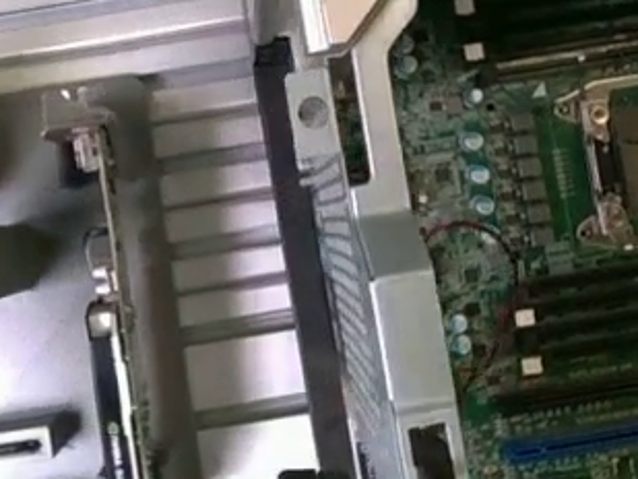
Estimate the camera's range to the point at (554,411). I need it in cm. Format: JSON -> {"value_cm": 37.4}
Looking at this photo, what's the depth of the point at (605,60), in cm? Format: JSON -> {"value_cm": 37.2}
How far from the camera would you say the point at (628,455) is, in cm? Format: JSON -> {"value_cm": 37.8}
Compute the depth of the point at (27,438) in camera coordinates. I need it in cm. Format: JSON -> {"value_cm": 34.6}
distance camera the point at (259,358)
I need it in cm. Format: JSON -> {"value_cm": 38.2}
